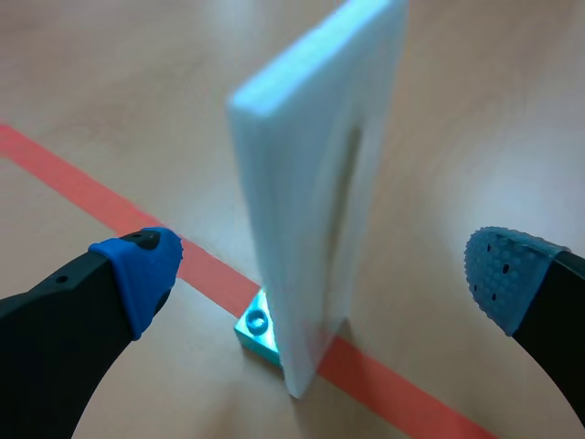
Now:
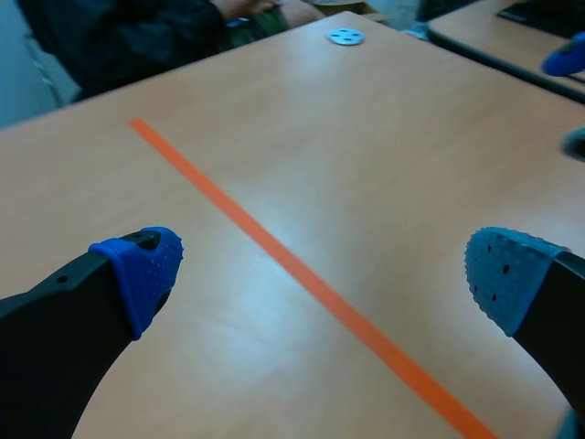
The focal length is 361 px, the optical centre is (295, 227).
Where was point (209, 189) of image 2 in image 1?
[41, 164]
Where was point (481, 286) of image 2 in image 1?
on the gripper
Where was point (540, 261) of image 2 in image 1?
on the gripper
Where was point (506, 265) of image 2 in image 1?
on the gripper
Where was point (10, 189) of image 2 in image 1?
out of view
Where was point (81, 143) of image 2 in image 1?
out of view
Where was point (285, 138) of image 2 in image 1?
[174, 61]
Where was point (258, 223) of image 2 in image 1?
[134, 207]
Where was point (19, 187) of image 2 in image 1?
out of view
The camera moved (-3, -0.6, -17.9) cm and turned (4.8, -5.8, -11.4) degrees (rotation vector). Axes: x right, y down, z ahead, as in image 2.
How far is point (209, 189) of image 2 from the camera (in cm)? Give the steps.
Same point in image 1: (41, 164)
Lens distortion: small
Corrected for the turn = (41, 164) rotated by (-4.8, 5.8, 11.4) degrees = (108, 156)
Parallax in x = 108 - 209 = -101 px
Pixels from centre = 108 - 295 = -187 px
Depth = (focal length * move right - pixels from centre * move ahead) / parallax = (361 * (-3) - (-187) * (-17.9)) / (-101) = (-1083 - 3347.3) / (-101) = -4430.3 / (-101) = 43.9 cm
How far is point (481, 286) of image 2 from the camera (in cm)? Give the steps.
Same point in image 1: it moves with the camera, so can't triangulate
Depth ≈ 10.4 cm
